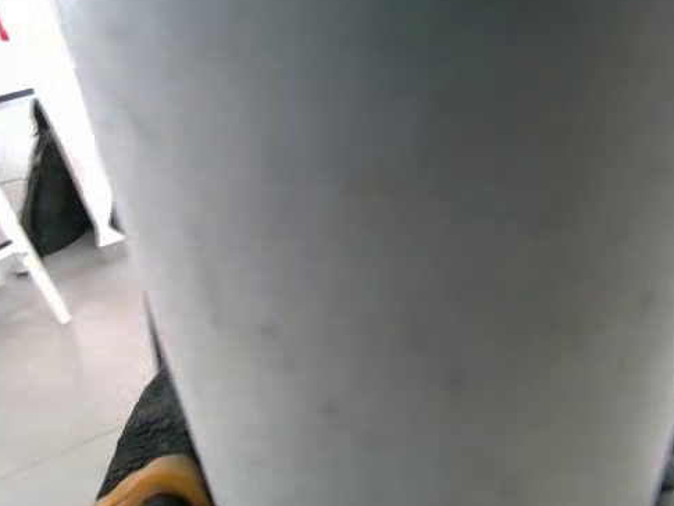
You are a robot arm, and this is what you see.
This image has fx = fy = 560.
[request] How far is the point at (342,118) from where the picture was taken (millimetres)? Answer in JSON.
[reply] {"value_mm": 42}
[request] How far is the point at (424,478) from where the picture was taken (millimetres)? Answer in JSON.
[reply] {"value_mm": 60}
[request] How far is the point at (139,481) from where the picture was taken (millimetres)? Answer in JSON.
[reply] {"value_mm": 65}
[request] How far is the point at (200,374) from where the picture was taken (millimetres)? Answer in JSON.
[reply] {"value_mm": 62}
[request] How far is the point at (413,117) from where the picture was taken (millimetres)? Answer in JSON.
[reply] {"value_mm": 41}
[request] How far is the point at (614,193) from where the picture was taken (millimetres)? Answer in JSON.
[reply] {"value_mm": 44}
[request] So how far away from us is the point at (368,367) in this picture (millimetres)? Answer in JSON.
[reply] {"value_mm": 53}
